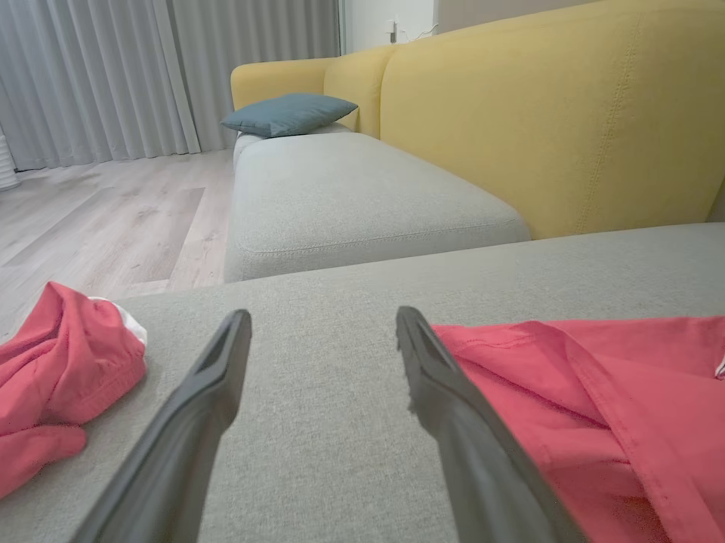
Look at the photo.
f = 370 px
Q: Which has the larger depth value, point 686,176 or point 149,113?
A: Point 149,113 is more distant.
Q: Let me know the depth of point 689,280.
A: It's about 397 mm away.
Q: what is distance of point 160,178 to the camera
A: Maybe 2542 mm.
Q: I need the depth offset of point 319,139 relative to point 489,467, please.
A: Something like 1362 mm.
Q: Estimate how far point 489,467 lies from point 319,139 in the physical scene.
A: roughly 1478 mm
